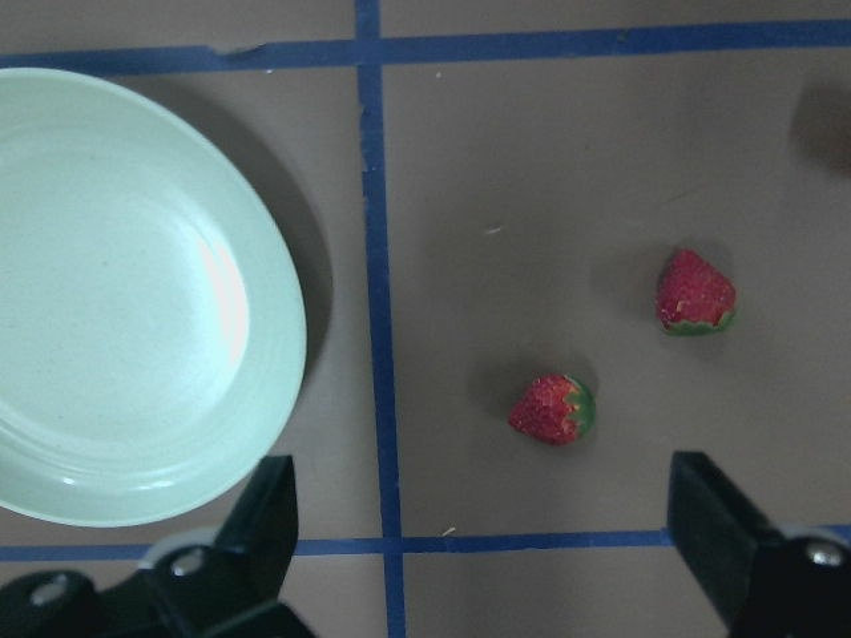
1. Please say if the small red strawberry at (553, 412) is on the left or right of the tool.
right
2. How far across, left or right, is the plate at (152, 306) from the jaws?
left: 14cm
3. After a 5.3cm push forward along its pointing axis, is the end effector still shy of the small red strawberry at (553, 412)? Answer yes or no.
yes
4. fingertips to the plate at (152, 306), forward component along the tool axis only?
approximately 12cm
